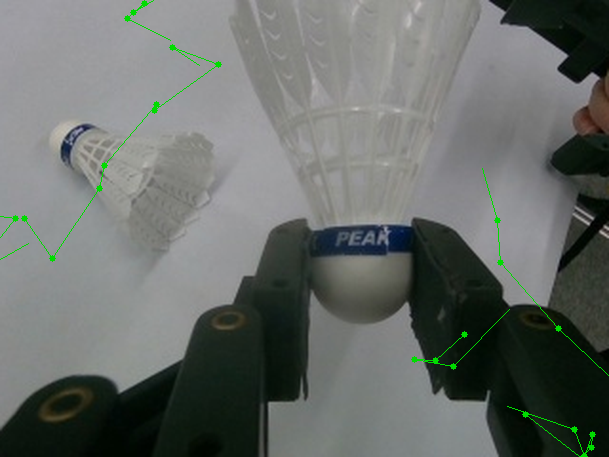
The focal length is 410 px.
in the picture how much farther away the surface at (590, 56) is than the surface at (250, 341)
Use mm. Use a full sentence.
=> How much farther the surface at (590, 56) is than the surface at (250, 341) from the camera: 177 mm.
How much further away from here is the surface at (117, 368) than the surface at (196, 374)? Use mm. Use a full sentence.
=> The depth of the surface at (117, 368) minus the depth of the surface at (196, 374) comes out to 139 mm.
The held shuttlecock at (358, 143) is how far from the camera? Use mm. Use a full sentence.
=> The held shuttlecock at (358, 143) appears at a camera distance of 90 mm.
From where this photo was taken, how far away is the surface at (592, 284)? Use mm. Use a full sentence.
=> The photo places the surface at (592, 284) at a depth of 1110 mm.
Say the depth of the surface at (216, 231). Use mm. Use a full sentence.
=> In camera coordinates, the surface at (216, 231) has a depth of 235 mm.
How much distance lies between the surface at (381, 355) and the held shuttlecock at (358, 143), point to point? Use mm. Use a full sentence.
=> distance from the surface at (381, 355) to the held shuttlecock at (358, 143) is roughly 171 mm
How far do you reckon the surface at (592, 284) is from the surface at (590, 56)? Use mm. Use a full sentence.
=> Taking depth into account, the surface at (592, 284) and the surface at (590, 56) are 1104 mm apart.
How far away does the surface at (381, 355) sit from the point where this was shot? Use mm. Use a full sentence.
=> From the lens, the surface at (381, 355) is about 231 mm away.
